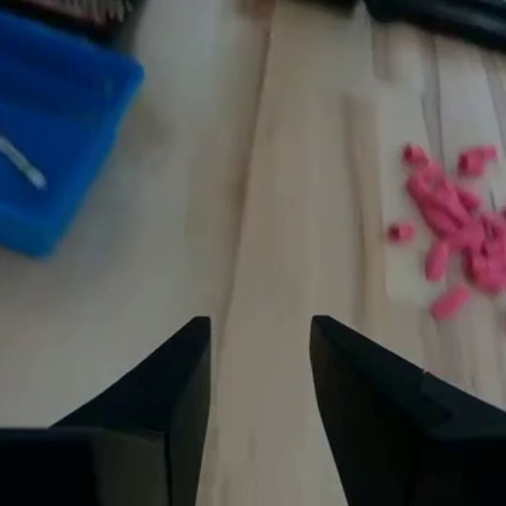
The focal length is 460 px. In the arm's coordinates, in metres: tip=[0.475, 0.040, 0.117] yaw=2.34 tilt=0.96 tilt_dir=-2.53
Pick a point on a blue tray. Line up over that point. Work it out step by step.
Blue tray: pixel (49, 86)
Spot straight below the gripper: (187, 438)
Offset right in the picture ≈ -0.094 m
Offset up in the picture ≈ 0.182 m
Picture right, in the arm's axes = (cos(yaw), sin(yaw)) = (cos(2.34), sin(2.34)) = (-0.696, 0.718)
Picture up, in the arm's axes = (-sin(yaw), cos(yaw)) = (-0.718, -0.696)
Move = offset right · picture right + offset up · picture up = -0.094 · (-0.696, 0.718) + 0.182 · (-0.718, -0.696) = (-0.065, -0.194) m
Goal = tip + move = (0.475, 0.040) + (-0.065, -0.194) = (0.410, -0.154) m
Length of the move = √((-0.065)² + (-0.194)²) = 0.205 m
Lined up before the move (within 0.02 m)? 0.205 ≥ 0.02, so no
